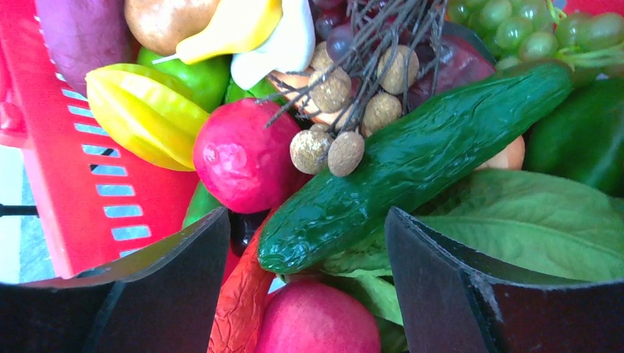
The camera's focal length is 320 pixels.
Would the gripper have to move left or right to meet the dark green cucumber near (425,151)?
Right.
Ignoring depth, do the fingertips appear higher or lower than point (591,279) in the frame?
Higher.
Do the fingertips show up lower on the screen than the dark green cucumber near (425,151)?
Yes.
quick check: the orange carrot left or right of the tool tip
Left.
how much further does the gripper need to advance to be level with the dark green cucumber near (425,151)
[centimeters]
1.6 cm.
